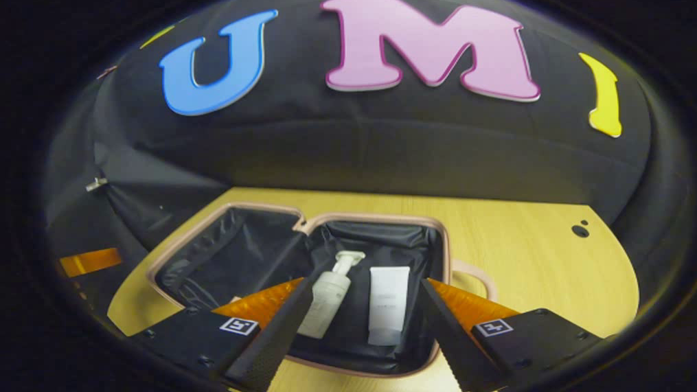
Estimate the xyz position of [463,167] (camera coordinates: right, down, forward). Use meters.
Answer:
(0.230, -0.072, 0.370)

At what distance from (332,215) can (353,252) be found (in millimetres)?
78

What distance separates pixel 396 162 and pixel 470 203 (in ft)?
0.671

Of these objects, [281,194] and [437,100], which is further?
[281,194]

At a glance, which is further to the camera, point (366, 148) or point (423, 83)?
point (366, 148)

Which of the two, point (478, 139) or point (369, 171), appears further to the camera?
point (369, 171)

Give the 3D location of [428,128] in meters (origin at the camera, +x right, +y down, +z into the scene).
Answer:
(0.138, -0.141, 0.332)

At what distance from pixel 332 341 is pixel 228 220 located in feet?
1.079

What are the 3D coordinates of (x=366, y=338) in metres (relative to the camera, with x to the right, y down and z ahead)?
(0.018, 0.195, 0.195)

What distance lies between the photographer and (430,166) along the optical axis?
0.392 meters

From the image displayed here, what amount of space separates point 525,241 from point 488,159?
206 mm

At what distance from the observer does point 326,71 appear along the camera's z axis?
28.9cm

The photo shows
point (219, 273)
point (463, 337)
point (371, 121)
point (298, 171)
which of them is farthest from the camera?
point (298, 171)

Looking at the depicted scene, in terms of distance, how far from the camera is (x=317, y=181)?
502mm

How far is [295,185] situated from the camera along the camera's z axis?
0.526 metres

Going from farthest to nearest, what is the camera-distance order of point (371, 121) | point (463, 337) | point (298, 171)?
point (298, 171) → point (371, 121) → point (463, 337)

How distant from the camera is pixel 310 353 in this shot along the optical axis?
164 millimetres

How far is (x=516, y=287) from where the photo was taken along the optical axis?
0.674ft

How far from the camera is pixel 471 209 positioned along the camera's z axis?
1.305 ft

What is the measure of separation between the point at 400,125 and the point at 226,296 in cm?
42.7

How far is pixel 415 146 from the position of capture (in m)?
0.368

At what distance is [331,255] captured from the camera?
1.046ft

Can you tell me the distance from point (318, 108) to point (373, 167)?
18.1cm
